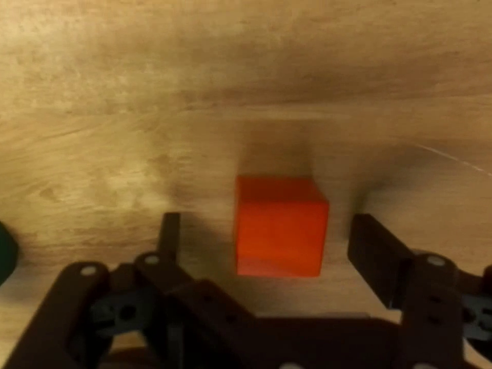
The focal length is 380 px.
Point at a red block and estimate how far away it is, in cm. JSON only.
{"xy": [283, 206], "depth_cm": 13.2}
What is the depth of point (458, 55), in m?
0.141
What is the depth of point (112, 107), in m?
0.156
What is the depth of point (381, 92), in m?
0.147
